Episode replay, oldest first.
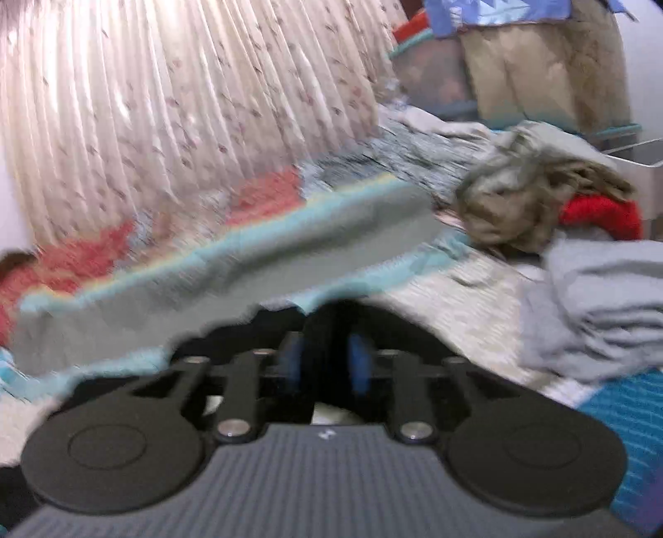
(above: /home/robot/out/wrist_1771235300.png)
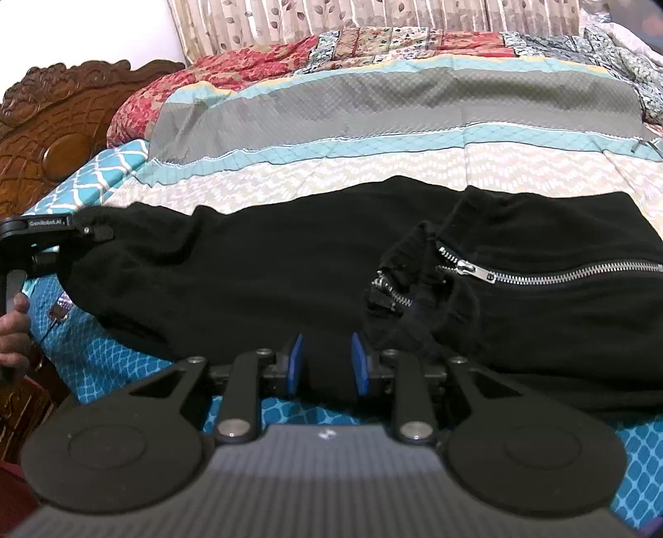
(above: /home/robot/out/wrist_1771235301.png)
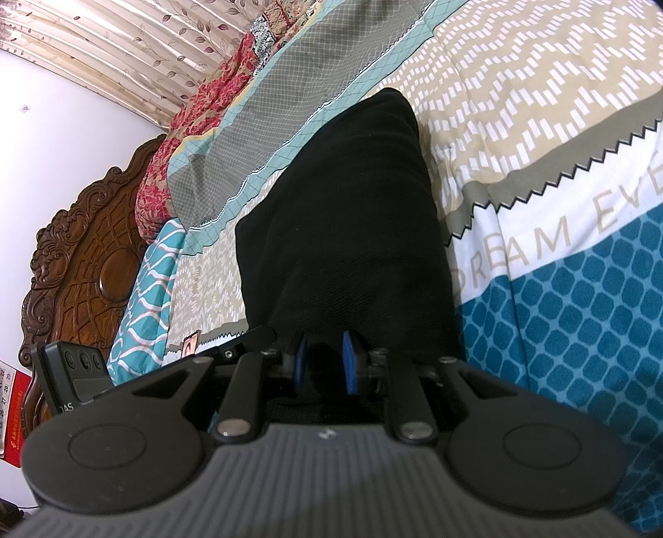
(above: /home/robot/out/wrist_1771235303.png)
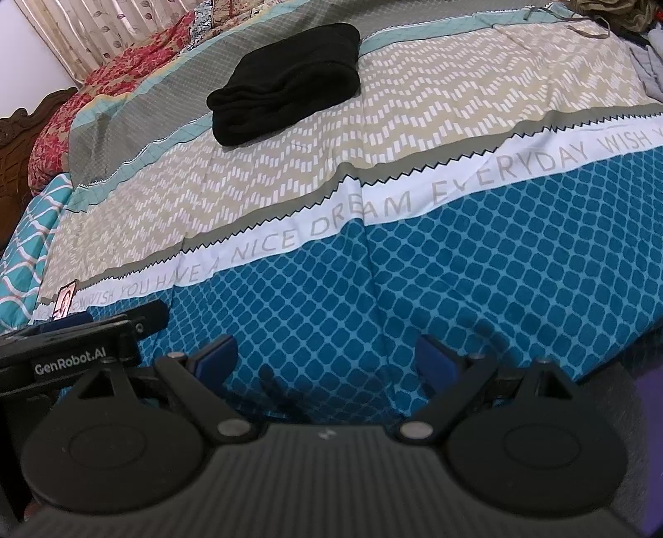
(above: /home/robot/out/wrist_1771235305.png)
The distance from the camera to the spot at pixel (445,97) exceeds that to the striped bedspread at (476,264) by 3.2 in.
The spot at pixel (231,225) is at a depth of 11.0 in.
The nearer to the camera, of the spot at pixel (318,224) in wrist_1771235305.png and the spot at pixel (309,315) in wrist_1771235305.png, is the spot at pixel (309,315) in wrist_1771235305.png.
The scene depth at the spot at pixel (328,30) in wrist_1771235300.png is 44.0 in.
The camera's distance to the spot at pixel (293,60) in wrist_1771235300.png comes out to 45.4 in.
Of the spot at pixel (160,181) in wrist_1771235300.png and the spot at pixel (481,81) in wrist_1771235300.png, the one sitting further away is the spot at pixel (160,181) in wrist_1771235300.png.
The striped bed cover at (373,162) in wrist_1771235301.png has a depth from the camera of 16.8 in.
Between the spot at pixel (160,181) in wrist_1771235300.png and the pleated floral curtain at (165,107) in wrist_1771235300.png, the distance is 13.4 in.
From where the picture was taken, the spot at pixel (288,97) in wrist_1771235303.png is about 23.3 in away.
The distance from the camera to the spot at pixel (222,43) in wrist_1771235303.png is 41.5 in.
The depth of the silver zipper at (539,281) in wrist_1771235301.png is 6.3 in.
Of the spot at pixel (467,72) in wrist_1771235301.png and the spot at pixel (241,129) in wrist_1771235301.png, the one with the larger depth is the spot at pixel (241,129) in wrist_1771235301.png.
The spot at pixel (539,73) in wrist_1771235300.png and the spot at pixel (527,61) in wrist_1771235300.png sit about 1.5 in from each other.
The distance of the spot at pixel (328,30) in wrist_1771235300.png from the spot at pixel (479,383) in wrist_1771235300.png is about 59.9 in.
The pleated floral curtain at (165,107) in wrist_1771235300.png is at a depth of 43.8 in.
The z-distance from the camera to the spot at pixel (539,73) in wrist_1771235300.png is 16.5 in.
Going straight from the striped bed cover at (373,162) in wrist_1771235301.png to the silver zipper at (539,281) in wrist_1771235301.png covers 12.5 in.
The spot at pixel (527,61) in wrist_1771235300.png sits 16.8 in from the camera.
